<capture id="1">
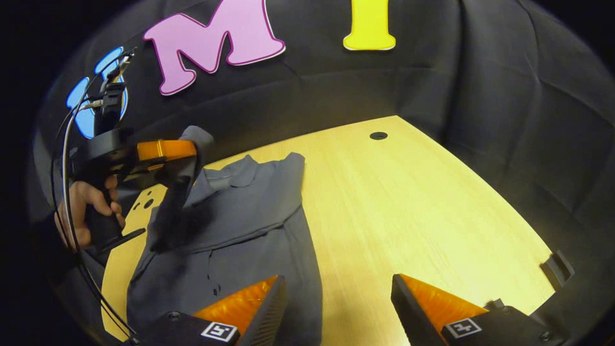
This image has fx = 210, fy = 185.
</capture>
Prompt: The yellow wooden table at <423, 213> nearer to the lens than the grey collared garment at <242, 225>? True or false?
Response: true

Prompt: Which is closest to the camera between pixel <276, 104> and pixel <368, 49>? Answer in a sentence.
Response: Pretty sure it's pixel <368, 49>.

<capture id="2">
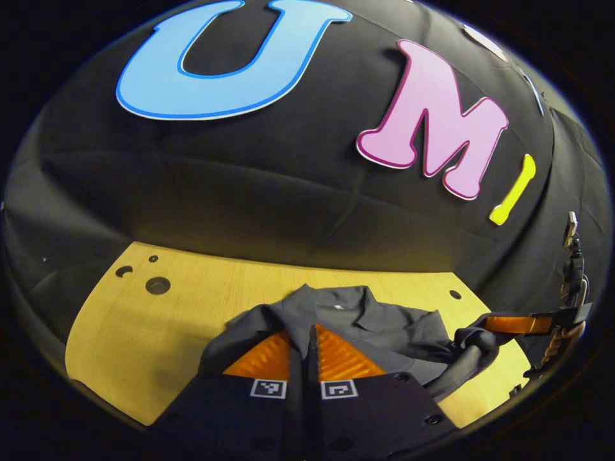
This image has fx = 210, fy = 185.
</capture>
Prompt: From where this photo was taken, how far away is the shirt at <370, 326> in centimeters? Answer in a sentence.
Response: The shirt at <370, 326> sits about 36.9cm away.

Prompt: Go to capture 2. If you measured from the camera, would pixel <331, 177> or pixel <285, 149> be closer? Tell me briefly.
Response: Closer: pixel <285, 149>

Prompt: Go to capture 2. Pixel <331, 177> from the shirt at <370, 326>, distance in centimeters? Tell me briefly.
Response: 34.1cm or so.

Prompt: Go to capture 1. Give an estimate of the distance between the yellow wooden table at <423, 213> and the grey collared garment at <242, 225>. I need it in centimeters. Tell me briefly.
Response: 33.9cm

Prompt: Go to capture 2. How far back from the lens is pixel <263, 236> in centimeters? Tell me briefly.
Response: Depth: 39.9cm.

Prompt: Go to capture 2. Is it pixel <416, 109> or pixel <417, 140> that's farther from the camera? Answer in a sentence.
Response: Pixel <417, 140> is the more distant one.

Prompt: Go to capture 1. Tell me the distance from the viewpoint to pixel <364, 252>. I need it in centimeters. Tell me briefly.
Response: Somewhere near 28.2cm.

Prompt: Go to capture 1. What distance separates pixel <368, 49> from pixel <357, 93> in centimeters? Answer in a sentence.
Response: It comes to 16.7cm.

